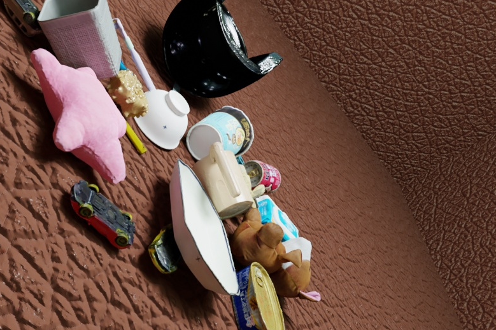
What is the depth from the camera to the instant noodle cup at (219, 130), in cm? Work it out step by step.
Edges: (186, 134), (254, 133)
Physical size parallel to the image plane ≈ 13.6 cm
Size in the image = √((254 - 186)² + (134 - 133)²) = 68 px
Focal length ≈ 580 px
Distance = focal length × physical size / size in the image = 580 × 13.6 / 68 = 116.0 cm
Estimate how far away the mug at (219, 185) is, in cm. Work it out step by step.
Edges: (209, 147), (246, 212)
Physical size parallel to the image plane ≈ 13.3 cm
Size in the image = √((246 - 209)² + (212 - 147)²) = 75 px
Distance = focal length × physical size / size in the image = 580 × 13.3 / 75 = 102.9 cm
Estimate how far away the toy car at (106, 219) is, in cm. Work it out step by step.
Edges: (71, 187), (133, 240)
Physical size parallel to the image plane ≈ 10.3 cm
Size in the image = √((133 - 71)² + (240 - 187)²) = 82 px
Distance = focal length × physical size / size in the image = 580 × 10.3 / 82 = 72.9 cm
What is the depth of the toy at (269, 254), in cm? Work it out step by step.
Edges: (229, 240), (319, 297)
Physical size parallel to the image plane ≈ 19.4 cm
Size in the image = √((319 - 229)² + (297 - 240)²) = 107 px
Distance = focal length × physical size / size in the image = 580 × 19.4 / 107 = 105.2 cm
